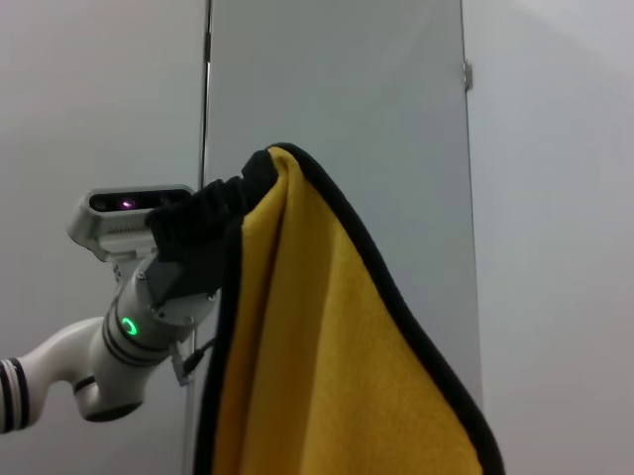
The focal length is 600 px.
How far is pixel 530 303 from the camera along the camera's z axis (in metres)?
0.821

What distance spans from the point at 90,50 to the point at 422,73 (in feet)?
1.549

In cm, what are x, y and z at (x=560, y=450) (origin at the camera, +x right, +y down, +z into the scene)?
(29.3, 26.3, 75.1)

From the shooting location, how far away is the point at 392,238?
2.769 ft

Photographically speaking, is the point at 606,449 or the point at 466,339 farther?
the point at 466,339

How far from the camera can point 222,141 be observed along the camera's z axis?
0.780 m

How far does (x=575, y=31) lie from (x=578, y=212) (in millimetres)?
228

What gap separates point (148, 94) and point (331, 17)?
29.8 cm

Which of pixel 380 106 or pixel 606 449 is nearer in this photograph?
pixel 606 449

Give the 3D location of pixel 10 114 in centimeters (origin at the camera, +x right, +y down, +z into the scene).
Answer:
(-38.4, -15.3, 74.3)

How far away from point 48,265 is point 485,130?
63.1cm

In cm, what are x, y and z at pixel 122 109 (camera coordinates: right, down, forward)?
(-25.8, -16.7, 77.5)

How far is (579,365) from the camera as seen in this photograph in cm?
74.5

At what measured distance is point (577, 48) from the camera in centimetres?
75.5

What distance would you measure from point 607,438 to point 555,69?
1.509 feet

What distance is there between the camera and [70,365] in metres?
0.473

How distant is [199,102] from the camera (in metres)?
0.788

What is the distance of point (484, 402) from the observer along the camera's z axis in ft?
2.846

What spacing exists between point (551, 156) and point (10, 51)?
71.1cm

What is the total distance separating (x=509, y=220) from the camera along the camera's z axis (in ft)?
2.853
